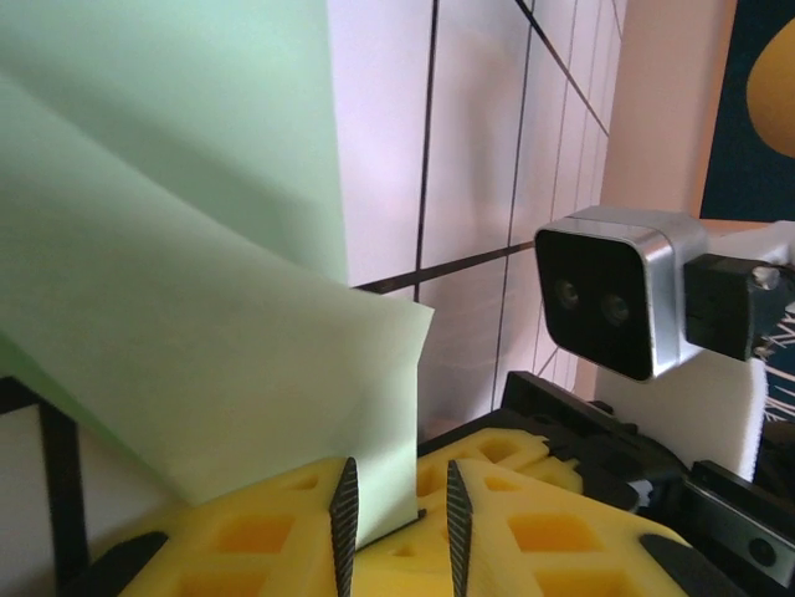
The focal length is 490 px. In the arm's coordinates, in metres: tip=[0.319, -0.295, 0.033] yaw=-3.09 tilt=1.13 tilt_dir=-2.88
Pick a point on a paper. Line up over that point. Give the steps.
Paper: at (224, 348)
Spot straight below the gripper: (349, 464)
Offset right in the image ≈ -0.023 m
Offset up in the image ≈ 0.031 m
Image right, in the arm's axes = (cos(yaw), sin(yaw)) = (cos(-3.09), sin(-3.09)) = (-0.999, -0.052)
Image up, in the arm's axes = (-sin(yaw), cos(yaw)) = (0.052, -0.999)
Move = offset right × image right + offset up × image up = -0.023 × (-0.999, -0.052) + 0.031 × (0.052, -0.999) = (0.025, -0.030) m
Target = tip + move = (0.319, -0.295) + (0.025, -0.030) = (0.344, -0.325) m
Length of the move = √(0.025² + (-0.030)²) = 0.039 m
Lined up before the move (within 0.02 m)? 0.039 ≥ 0.02, so no
